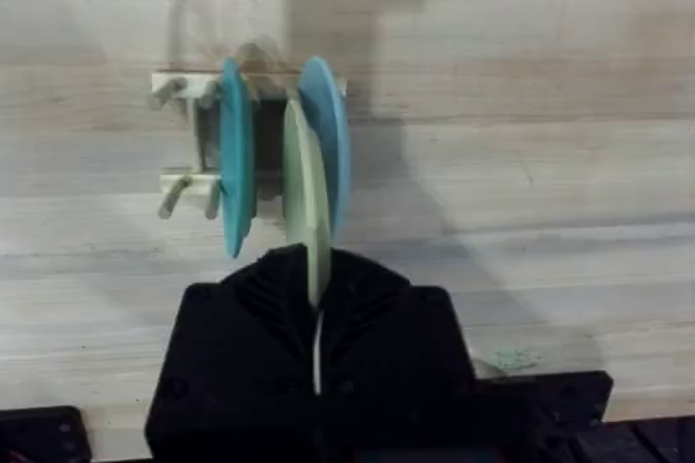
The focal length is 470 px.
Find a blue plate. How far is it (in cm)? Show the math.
Pixel: (236, 108)
Edge pixels: (236, 64), (236, 255)
Apparent size = 255 - 64 = 191 px
Actual size: about 10.3 cm
Distance = focal length * actual size / apparent size = 470 * 10.3 / 191 = 25.3 cm
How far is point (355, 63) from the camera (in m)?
0.32
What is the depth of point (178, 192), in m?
0.33
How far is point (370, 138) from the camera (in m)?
0.34
